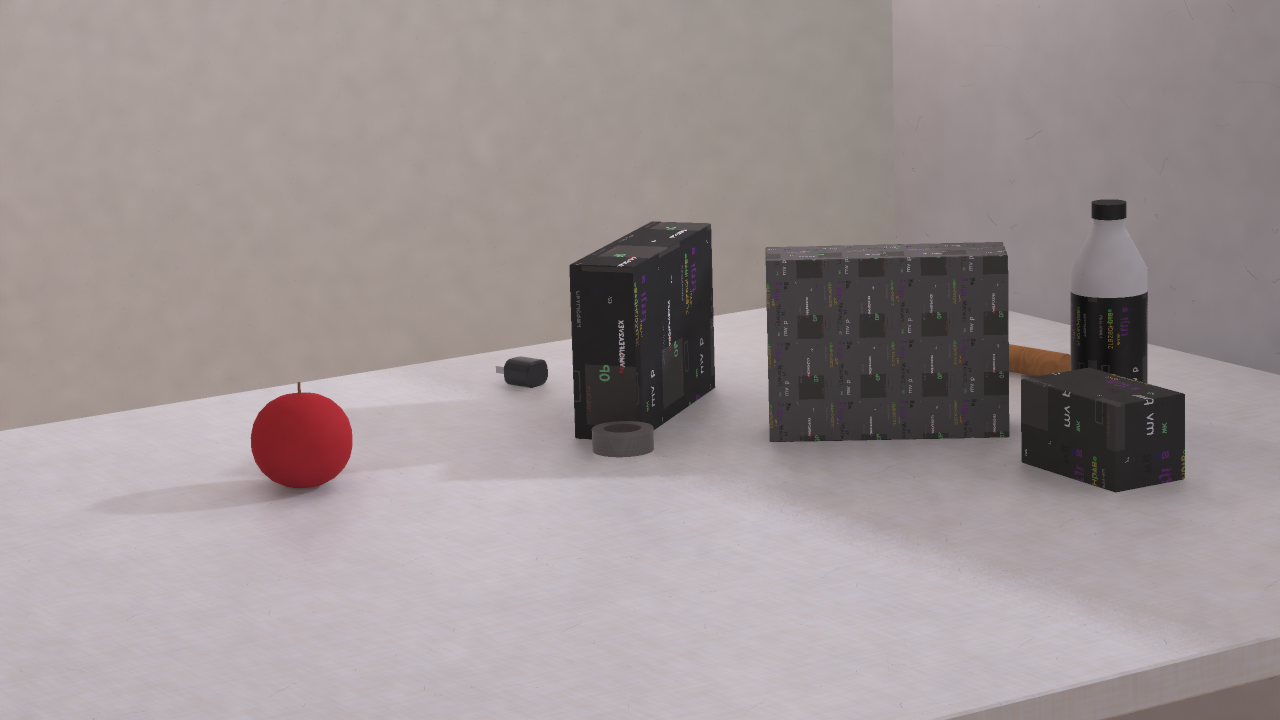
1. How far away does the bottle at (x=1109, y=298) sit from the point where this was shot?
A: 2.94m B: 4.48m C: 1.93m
A: 2.94m
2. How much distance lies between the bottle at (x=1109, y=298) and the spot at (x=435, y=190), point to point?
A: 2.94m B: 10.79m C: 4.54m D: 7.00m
A: 2.94m
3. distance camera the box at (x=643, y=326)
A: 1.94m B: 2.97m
B: 2.97m
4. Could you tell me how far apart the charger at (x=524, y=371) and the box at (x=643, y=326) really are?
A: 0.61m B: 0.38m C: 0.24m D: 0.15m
C: 0.24m
